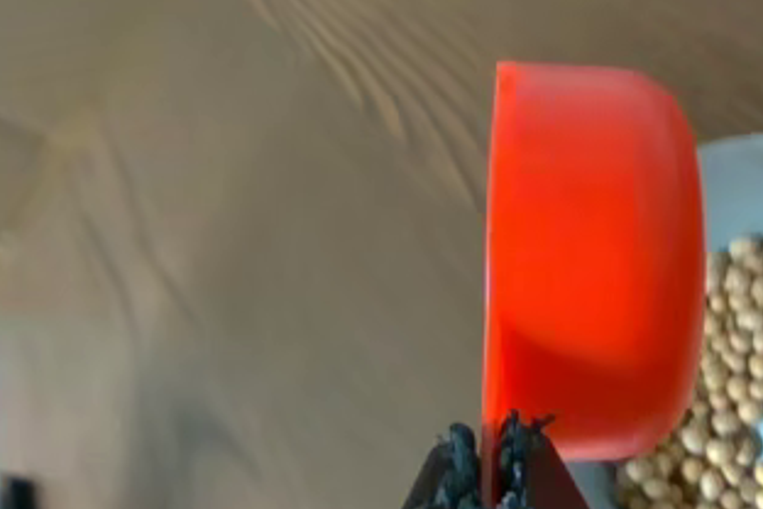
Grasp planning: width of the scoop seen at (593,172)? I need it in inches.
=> 1.2
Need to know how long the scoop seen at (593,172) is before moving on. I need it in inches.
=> 2.2
